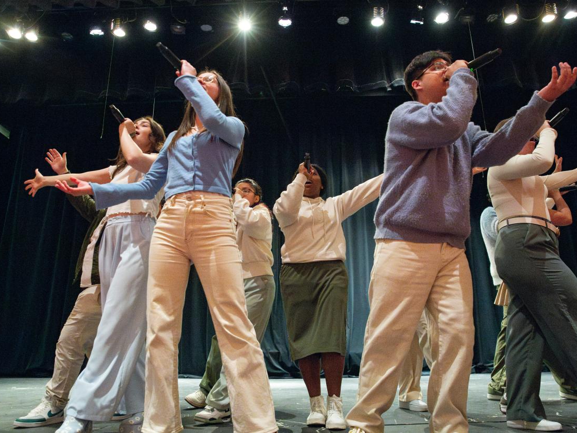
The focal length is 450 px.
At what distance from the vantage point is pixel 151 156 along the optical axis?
82.0 inches

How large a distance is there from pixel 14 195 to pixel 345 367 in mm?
5043

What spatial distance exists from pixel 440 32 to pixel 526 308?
417 cm

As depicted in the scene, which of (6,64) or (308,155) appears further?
(6,64)

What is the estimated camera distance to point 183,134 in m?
1.88

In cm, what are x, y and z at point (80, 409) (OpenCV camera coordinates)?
(-80, 74, 175)

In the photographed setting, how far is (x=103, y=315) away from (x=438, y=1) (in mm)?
4486

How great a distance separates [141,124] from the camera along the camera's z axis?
2409 millimetres

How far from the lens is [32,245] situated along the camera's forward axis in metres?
6.20

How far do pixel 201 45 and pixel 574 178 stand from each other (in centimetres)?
434

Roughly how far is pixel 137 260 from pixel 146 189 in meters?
0.33

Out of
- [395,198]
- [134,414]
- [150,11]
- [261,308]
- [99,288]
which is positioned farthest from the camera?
[150,11]

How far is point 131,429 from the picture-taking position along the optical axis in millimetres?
1902

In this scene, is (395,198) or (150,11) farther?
(150,11)

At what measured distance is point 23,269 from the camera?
6090mm

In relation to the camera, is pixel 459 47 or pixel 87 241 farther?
pixel 459 47

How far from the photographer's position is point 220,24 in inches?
206

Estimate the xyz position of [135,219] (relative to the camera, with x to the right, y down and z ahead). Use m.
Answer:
(-0.71, 0.01, 2.11)

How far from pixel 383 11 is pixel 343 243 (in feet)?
10.7

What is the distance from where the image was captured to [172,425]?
1538mm

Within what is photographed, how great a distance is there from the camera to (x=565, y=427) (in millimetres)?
1964

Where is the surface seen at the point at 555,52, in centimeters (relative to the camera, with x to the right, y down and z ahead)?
(310, -191, 513)

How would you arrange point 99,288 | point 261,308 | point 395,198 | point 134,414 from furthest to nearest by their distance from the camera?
point 261,308
point 99,288
point 134,414
point 395,198
